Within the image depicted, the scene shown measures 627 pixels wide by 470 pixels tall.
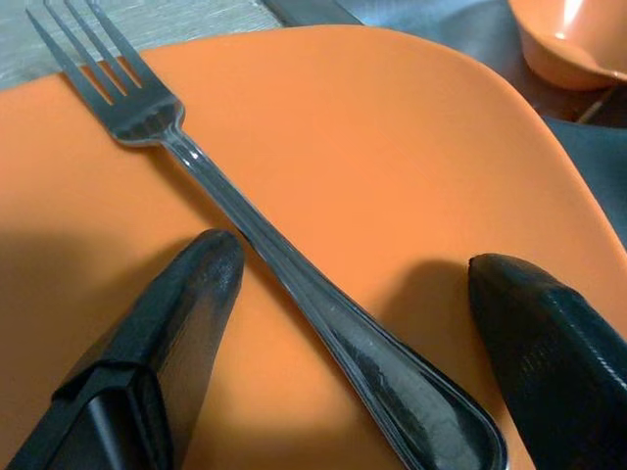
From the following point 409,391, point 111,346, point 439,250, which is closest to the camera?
point 111,346

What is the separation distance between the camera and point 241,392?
0.293 feet

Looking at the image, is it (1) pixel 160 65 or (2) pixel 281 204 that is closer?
(2) pixel 281 204

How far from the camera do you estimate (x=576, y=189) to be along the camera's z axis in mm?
109

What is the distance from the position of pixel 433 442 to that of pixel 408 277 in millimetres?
39

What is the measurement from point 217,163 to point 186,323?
0.060 meters

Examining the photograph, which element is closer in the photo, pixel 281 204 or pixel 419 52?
pixel 281 204

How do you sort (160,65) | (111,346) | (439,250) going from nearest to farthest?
(111,346), (439,250), (160,65)

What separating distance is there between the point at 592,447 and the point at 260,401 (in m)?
0.061

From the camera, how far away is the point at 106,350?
0.061 meters

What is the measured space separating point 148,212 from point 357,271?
0.060 m

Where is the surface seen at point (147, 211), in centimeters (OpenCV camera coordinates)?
(-4.7, -0.8, 11.1)

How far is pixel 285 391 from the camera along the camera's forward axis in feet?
0.293

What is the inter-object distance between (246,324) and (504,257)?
0.206 feet

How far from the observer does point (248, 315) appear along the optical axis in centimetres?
9.8

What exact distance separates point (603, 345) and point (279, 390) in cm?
6.2

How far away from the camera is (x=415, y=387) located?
0.277 ft

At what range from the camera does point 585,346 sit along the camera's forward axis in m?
0.062

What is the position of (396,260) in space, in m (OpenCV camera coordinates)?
(0.021, 0.006, 0.105)

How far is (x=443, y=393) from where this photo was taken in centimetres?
8.4

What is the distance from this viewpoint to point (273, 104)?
0.130 metres

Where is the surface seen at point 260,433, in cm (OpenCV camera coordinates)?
(-1.2, 4.1, 8.5)

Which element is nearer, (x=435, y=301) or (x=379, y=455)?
(x=379, y=455)
